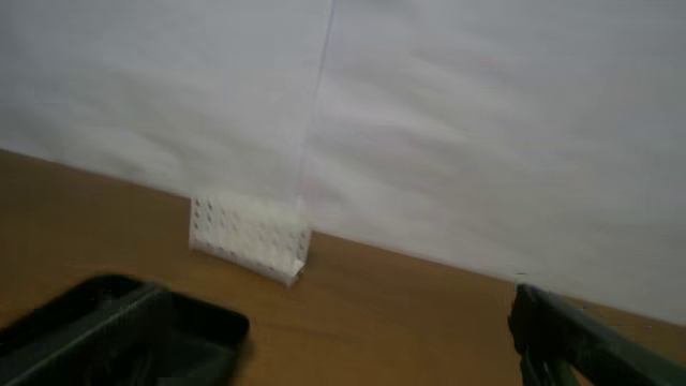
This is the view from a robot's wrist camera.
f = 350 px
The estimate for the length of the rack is 0.180 m.
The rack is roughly 0.106 m across.
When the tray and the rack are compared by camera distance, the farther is the rack.
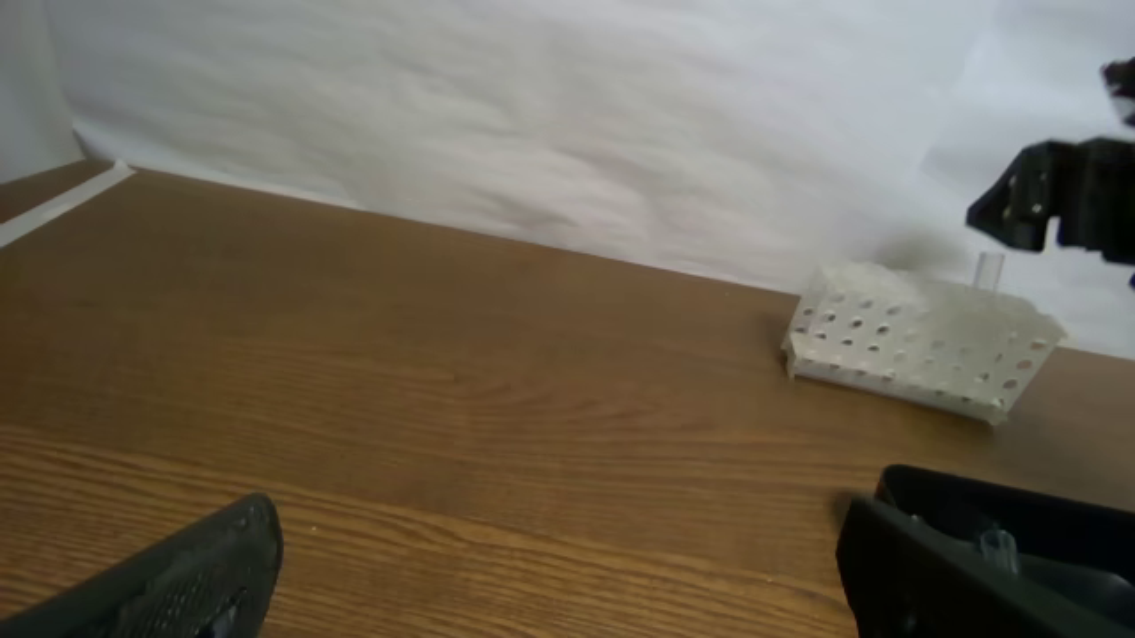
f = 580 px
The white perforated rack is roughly 0.100 m across.
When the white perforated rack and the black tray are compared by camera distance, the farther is the white perforated rack.
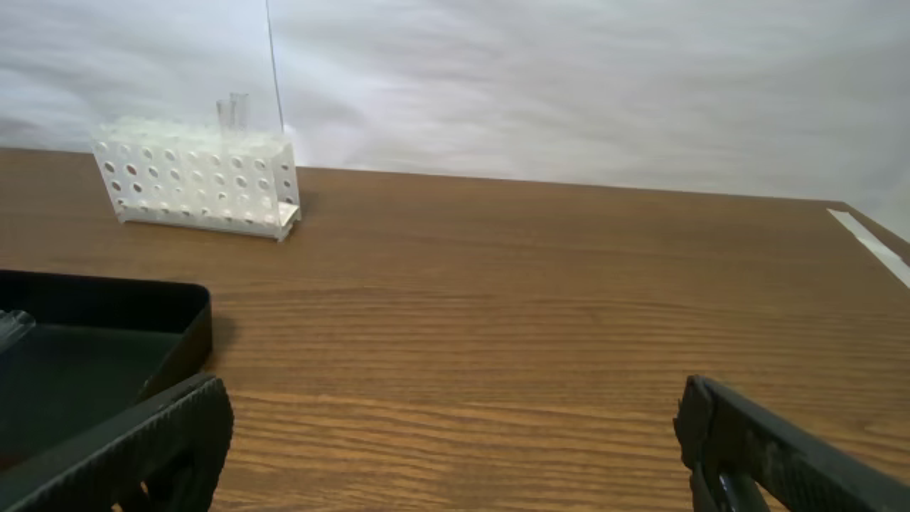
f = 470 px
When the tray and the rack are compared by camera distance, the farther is the rack.
